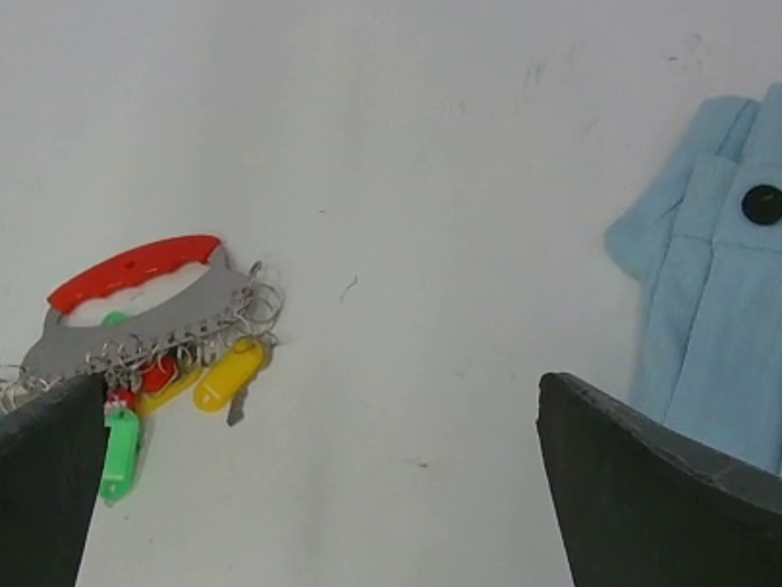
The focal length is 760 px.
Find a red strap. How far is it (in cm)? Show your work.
Position in the image: (145, 261)
Edge pixels: (48, 301), (217, 238)
Apparent span = √((217 - 48)² + (301 - 238)²) = 180 px
Physical span ≈ 11.5 cm
Depth = focal length · physical span / apparent span = 760 · 11.5 / 180 = 48.6 cm
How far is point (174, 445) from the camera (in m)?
0.41
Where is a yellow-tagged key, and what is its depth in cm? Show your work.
Position in the image: (240, 365)
Edge pixels: (198, 406), (261, 344)
Apparent span = √((261 - 198)² + (406 - 344)²) = 88 px
Physical span ≈ 4.8 cm
Depth = focal length · physical span / apparent span = 760 · 4.8 / 88 = 41.5 cm
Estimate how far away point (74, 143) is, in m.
0.55
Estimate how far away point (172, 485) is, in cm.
39.4
